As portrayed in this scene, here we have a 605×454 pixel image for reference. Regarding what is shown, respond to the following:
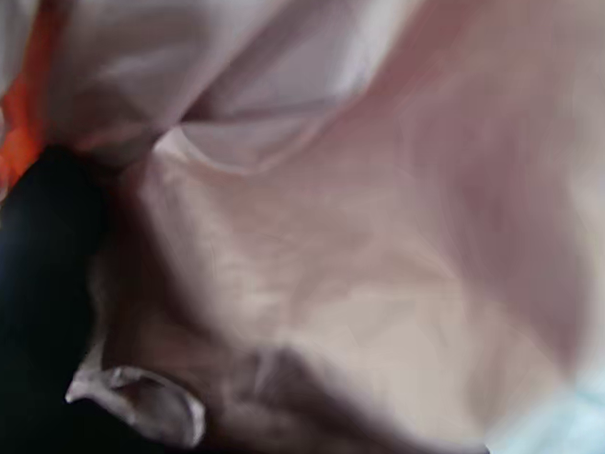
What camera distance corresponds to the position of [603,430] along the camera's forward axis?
1.420 ft

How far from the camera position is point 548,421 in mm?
457

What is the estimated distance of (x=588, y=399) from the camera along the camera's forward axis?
0.44 meters

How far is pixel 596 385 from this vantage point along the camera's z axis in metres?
0.44
